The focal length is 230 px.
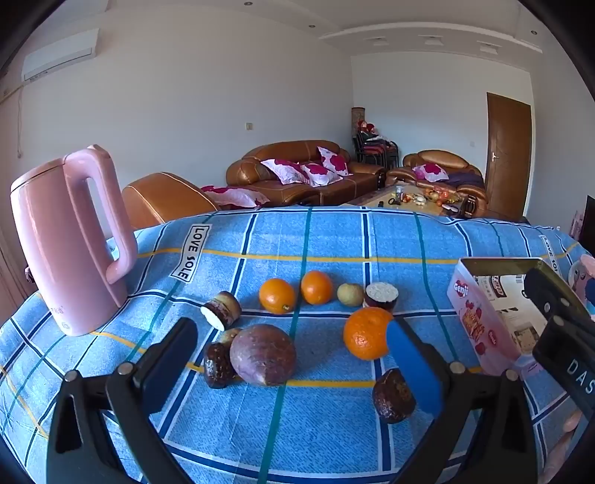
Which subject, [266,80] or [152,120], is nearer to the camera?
[152,120]

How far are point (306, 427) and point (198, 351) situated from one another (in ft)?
0.390

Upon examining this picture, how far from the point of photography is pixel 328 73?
9.546ft

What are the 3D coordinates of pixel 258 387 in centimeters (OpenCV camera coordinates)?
(-2.6, 10.5, 15.9)

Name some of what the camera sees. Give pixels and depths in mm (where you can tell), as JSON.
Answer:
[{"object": "pink kettle", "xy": [71, 242]}, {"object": "big purple-brown round fruit", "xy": [262, 354], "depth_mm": 141}, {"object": "pale green fruit", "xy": [350, 294], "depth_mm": 222}, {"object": "tabletop", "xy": [335, 238], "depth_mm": 287}]

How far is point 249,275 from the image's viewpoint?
0.901ft

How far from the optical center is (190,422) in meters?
0.123

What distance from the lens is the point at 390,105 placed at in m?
3.195

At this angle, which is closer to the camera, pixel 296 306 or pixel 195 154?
pixel 296 306

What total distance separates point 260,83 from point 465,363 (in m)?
3.044

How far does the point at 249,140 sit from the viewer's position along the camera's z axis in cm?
240.9

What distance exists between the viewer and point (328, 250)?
28.2cm

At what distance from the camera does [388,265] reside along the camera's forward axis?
0.860 ft

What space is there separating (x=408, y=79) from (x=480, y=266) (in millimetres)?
4402

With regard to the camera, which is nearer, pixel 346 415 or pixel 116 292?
pixel 346 415

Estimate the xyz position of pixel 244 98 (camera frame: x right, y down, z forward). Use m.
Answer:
(-0.537, -1.797, 2.141)

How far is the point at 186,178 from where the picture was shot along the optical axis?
78.93 inches

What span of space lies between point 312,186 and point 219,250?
1.900 metres
